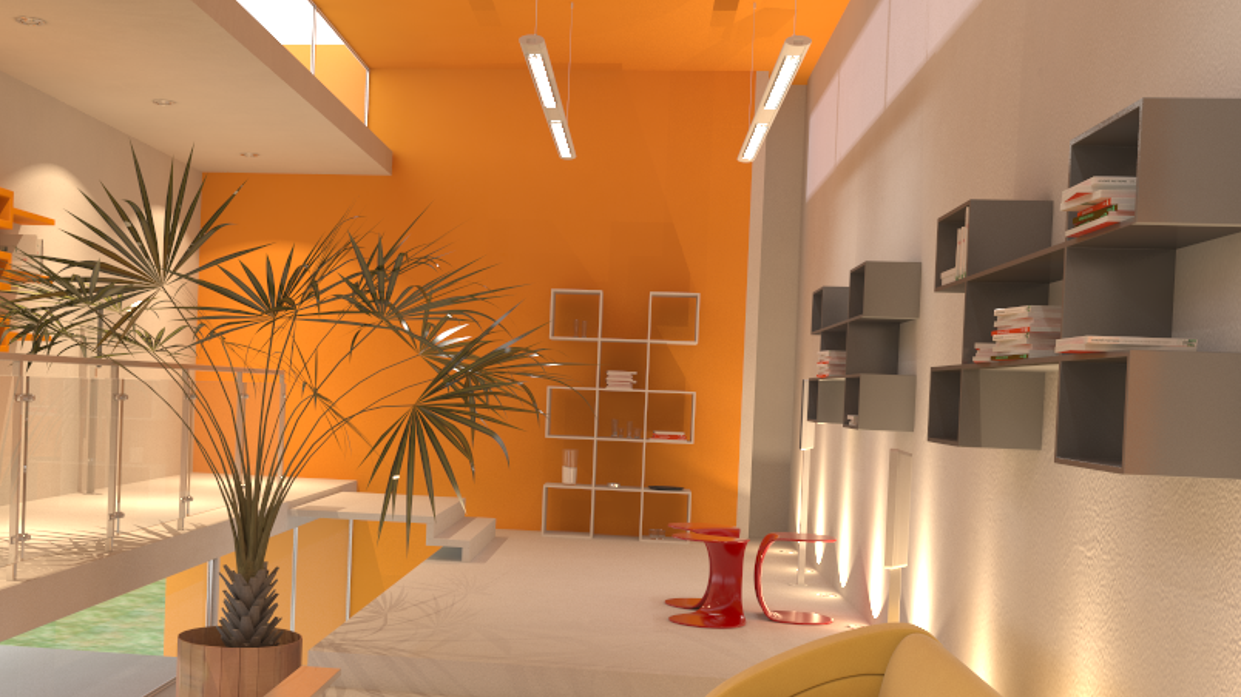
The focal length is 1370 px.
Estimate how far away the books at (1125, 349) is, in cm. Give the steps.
Endpoints: (1055, 347), (1197, 347)
Actual size ≈ 31.9 cm
Size in the image = 1197 - 1055 = 142 px
Depth = focal length × actual size / size in the image = 1370 × 31.9 / 142 = 307.8 cm
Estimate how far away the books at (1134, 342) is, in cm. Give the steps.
Endpoints: (1056, 343), (1196, 343)
Actual size ≈ 31.8 cm
Size in the image = 1196 - 1056 = 140 px
Depth = focal length × actual size / size in the image = 1370 × 31.8 / 140 = 311.2 cm
